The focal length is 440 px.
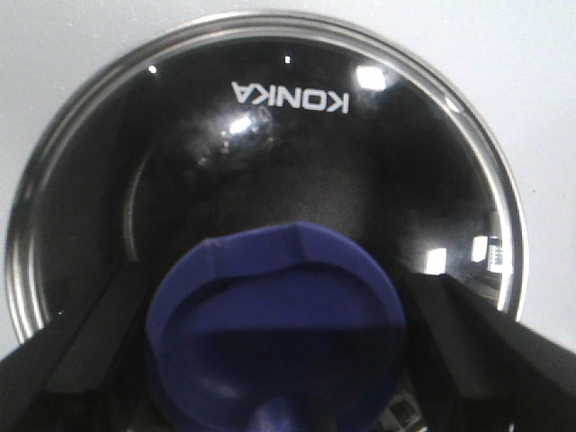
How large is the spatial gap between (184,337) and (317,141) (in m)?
0.121

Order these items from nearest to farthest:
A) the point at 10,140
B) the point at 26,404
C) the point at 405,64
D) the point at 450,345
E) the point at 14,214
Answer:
the point at 26,404
the point at 450,345
the point at 14,214
the point at 405,64
the point at 10,140

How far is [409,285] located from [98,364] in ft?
0.224

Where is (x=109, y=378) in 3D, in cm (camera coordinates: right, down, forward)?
(-3.1, 3.1, 7.7)

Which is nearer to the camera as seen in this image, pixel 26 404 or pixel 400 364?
pixel 26 404

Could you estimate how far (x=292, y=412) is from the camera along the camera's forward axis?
8.9 cm

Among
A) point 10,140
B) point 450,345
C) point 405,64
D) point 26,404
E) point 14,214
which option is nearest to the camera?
point 26,404

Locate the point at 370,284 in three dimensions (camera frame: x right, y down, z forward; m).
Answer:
(0.017, 0.019, 0.095)

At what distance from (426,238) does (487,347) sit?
110 millimetres

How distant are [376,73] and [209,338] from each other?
0.130m

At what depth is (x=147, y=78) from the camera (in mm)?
170

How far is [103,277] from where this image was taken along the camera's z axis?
10.1 centimetres

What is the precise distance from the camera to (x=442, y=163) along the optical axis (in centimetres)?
18.9

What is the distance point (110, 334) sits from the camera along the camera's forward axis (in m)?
0.085

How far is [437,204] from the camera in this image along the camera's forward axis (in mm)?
192

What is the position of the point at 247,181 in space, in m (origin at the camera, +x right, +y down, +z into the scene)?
(-0.018, -0.007, 0.198)

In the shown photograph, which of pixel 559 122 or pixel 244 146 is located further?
pixel 559 122

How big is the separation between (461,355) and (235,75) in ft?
0.440

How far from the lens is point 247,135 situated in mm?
191

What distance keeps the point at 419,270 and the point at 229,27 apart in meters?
0.128

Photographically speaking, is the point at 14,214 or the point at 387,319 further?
the point at 14,214

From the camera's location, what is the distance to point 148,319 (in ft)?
0.306

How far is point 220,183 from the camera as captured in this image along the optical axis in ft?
0.638
